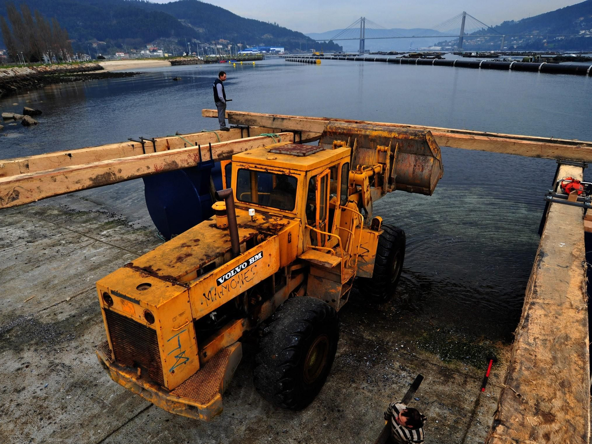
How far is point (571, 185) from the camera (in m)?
6.164
